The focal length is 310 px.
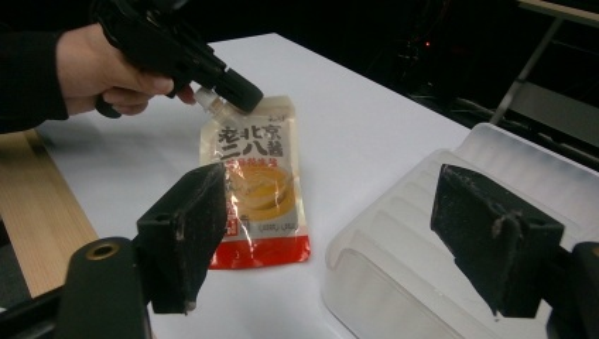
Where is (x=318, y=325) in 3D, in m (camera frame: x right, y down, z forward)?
(0.014, 0.114, 0.223)

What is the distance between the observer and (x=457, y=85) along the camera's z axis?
1935mm

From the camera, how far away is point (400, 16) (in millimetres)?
1481

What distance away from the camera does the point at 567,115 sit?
140.0 cm

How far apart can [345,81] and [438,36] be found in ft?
5.67

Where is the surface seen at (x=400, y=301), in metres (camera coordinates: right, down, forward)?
(0.053, 0.069, 0.160)

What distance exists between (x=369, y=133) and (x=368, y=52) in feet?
4.41

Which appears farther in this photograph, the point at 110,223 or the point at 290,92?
the point at 290,92

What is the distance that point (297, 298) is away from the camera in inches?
9.34

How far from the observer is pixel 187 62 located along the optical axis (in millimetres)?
245

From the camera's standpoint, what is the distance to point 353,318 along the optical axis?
0.20m

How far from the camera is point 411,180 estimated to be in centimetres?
27.5

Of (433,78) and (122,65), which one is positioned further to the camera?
(433,78)

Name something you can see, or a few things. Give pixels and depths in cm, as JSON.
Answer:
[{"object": "pouch", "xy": [257, 184], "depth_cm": 28.5}]

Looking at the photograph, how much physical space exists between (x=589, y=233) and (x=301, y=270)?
0.23 metres

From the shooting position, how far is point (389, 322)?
0.17 m

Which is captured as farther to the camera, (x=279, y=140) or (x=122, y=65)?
(x=279, y=140)

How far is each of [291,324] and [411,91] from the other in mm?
2108
